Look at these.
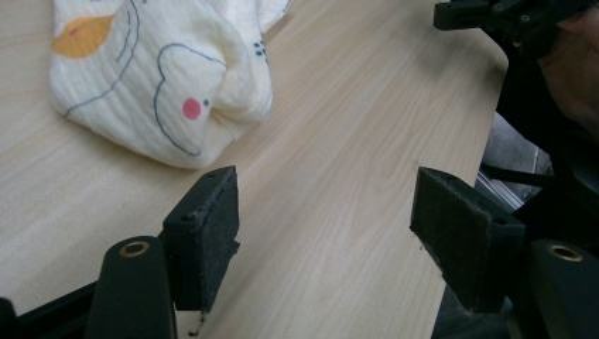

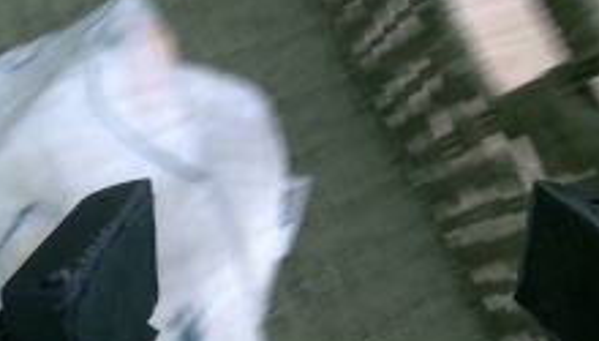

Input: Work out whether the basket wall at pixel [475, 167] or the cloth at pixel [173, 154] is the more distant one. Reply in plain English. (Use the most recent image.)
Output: From the camera's viewpoint, the farther of the basket wall at pixel [475, 167] and the cloth at pixel [173, 154] is the basket wall.
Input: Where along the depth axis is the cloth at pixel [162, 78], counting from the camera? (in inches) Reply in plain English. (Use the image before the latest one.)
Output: From where the picture was taken, the cloth at pixel [162, 78] is about 5.0 in away.
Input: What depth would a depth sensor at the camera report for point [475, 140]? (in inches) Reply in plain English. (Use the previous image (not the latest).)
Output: Measured from the camera, point [475, 140] is 11.1 in away.
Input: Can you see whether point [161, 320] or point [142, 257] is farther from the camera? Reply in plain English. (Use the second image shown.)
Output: Seen from the camera, of point [161, 320] and point [142, 257] the further one is point [161, 320].
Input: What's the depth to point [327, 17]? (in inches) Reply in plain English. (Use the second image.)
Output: The estimated depth of point [327, 17] from the camera is 9.5 in.
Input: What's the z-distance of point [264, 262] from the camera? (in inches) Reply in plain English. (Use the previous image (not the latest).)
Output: The z-distance from the camera to point [264, 262] is 6.0 in.
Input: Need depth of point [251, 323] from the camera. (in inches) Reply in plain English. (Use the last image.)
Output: The depth at point [251, 323] is 6.9 in.
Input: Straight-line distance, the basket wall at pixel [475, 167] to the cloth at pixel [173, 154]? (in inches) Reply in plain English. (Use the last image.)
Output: As the crow flies, the basket wall at pixel [475, 167] to the cloth at pixel [173, 154] is 4.0 in.
